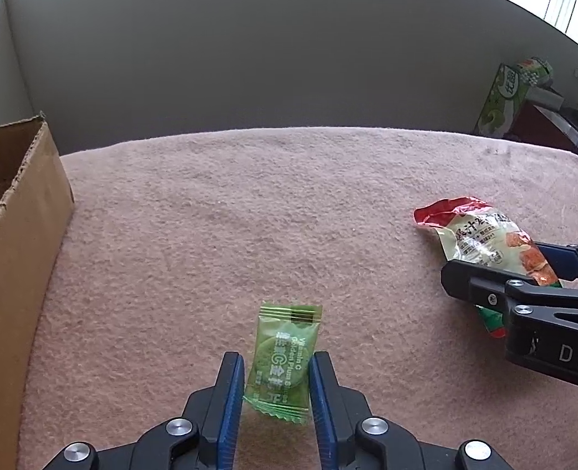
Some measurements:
* **the spot at pixel (236, 114)/the spot at pixel (288, 156) closer to camera:** The spot at pixel (288, 156).
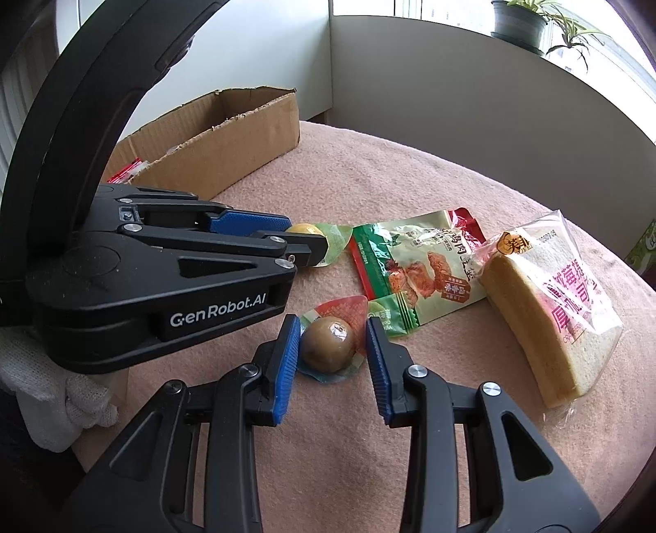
* **the spot at pixel (496, 228)/the spot at pixel (288, 137) closer to camera:** The spot at pixel (496, 228).
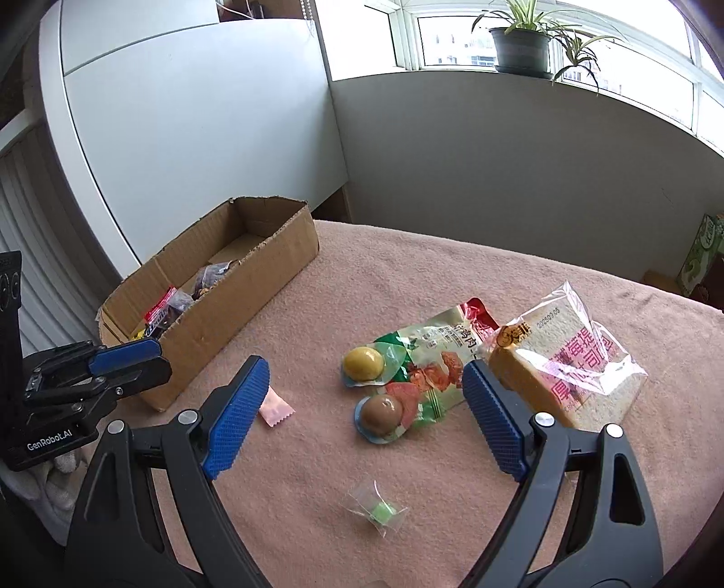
* **the spot at pixel (433, 355)/the spot at pixel (465, 60) closer to camera:** The spot at pixel (433, 355).
